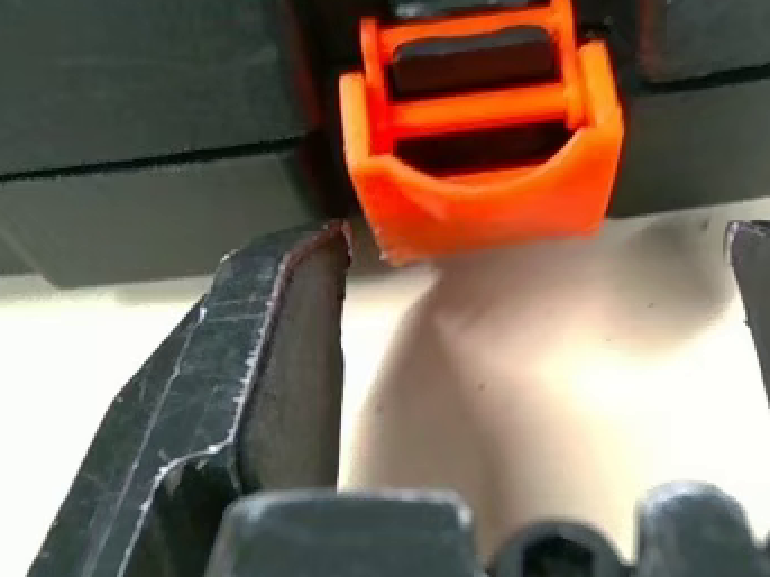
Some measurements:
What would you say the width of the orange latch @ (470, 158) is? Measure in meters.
0.028 meters
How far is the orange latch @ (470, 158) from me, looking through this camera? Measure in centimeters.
9.8 centimeters
